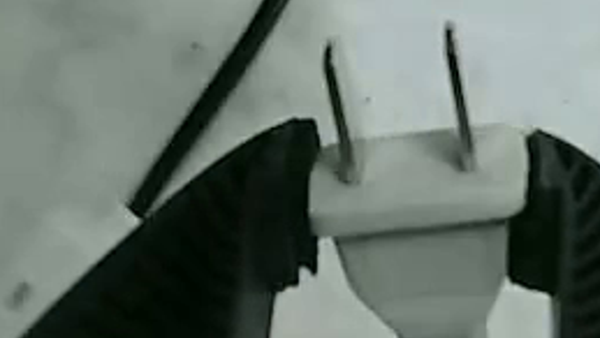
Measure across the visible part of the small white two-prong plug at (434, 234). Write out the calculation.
Actual size ≈ 2.3 cm
Edge pixels: (313, 221), (505, 242)
Size in pixels = √((505 − 313)² + (242 − 221)²) = 193 px
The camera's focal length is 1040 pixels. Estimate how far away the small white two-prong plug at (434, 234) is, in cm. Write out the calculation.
Depth = focal length × actual size ÷ size in pixels = 1040 × 2.3 ÷ 193 = 12.4 cm
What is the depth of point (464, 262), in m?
0.13
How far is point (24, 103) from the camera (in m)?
0.24
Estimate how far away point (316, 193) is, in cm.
12.7
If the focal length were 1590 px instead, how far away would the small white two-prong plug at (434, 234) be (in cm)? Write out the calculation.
Depth = focal length × actual size ÷ size in pixels = 1590 × 2.3 ÷ 193 = 18.9 cm
